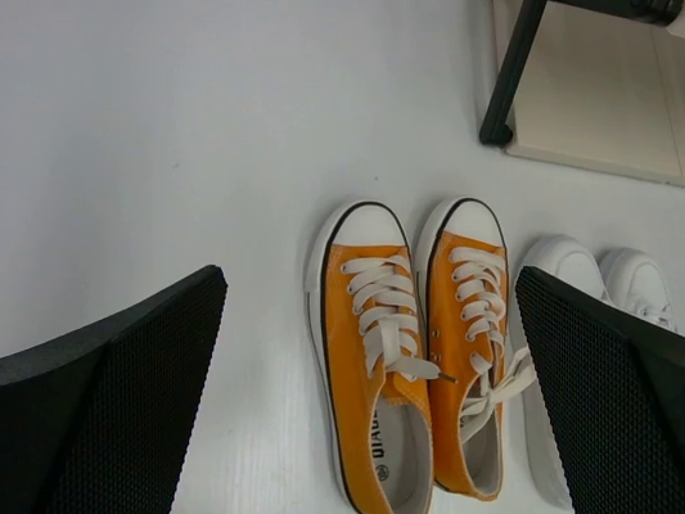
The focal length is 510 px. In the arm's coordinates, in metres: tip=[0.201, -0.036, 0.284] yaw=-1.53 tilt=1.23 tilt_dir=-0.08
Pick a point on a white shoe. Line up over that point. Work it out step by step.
White shoe: at (632, 275)
Going straight down, the gripper lands at: (260, 352)
Error right in the image ≈ 0.349 m
Error up in the image ≈ 0.078 m
Image right, in the arm's axes = (cos(yaw), sin(yaw)) = (cos(-1.53), sin(-1.53)) = (0.041, -0.999)
Image up, in the arm's axes = (-sin(yaw), cos(yaw)) = (0.999, 0.041)
Move = error right × image right + error up × image up = 0.349 × (0.041, -0.999) + 0.078 × (0.999, 0.041) = (0.092, -0.345) m
New position = tip + move = (0.201, -0.036) + (0.092, -0.345) = (0.293, -0.381) m
Distance to move = √(0.092² + (-0.345)²) = 0.357 m
Lined up already (within 0.02 m)? 0.357 ≥ 0.02, so no
